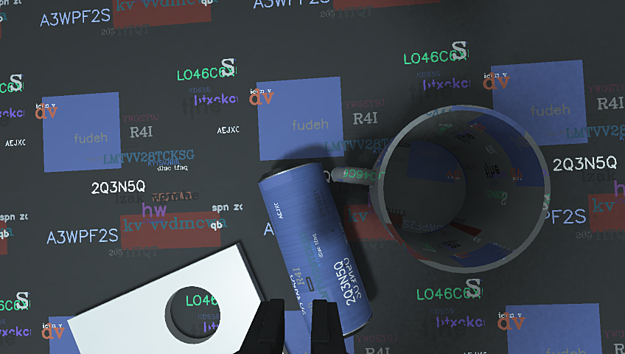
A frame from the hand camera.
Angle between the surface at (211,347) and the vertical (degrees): 90°
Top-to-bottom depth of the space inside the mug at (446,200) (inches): 4 in
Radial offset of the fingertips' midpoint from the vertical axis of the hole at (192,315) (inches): 5 in
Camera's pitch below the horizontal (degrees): 86°
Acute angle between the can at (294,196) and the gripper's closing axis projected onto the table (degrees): 71°
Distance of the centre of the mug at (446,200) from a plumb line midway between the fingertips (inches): 4 in
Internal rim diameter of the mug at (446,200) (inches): 3 in
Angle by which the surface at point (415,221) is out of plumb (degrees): 90°
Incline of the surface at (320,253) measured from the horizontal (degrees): 13°
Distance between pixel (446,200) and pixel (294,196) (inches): 5 in
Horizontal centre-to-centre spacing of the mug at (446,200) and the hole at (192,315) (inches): 9 in
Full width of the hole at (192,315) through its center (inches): 2 in
